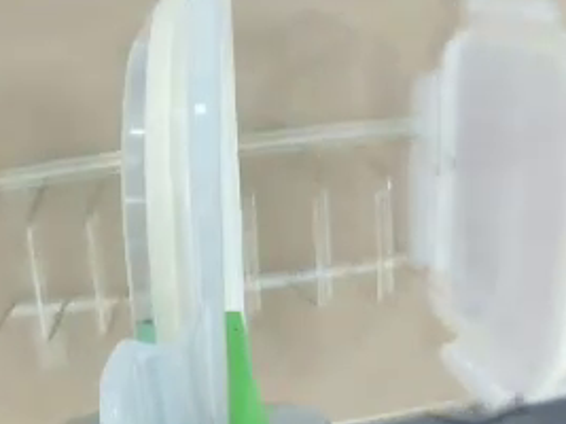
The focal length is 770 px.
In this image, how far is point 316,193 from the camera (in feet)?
1.630

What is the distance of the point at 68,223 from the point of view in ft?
1.560

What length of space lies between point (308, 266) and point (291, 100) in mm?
109

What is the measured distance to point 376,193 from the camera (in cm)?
50.3

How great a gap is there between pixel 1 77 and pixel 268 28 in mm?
167

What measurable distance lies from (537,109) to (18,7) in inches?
11.94

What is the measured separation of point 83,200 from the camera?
0.473 m

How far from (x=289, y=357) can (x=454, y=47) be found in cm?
23.1

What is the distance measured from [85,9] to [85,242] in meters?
0.147

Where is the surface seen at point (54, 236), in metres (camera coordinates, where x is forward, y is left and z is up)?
(0.476, 0.144, -0.016)

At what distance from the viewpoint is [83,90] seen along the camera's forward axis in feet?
1.500

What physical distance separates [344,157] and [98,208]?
15.9 cm

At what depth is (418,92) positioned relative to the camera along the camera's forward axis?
476mm

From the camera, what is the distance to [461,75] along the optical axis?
44.5cm

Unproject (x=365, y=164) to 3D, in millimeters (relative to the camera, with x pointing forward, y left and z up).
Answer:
(497, -54, 30)

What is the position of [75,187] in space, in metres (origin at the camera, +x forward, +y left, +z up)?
(0.470, 0.129, 0.015)

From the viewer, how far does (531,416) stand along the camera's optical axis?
5.267ft

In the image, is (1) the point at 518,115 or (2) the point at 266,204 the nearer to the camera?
(1) the point at 518,115

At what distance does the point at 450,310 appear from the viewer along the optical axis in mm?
493

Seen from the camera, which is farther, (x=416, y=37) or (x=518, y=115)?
(x=416, y=37)
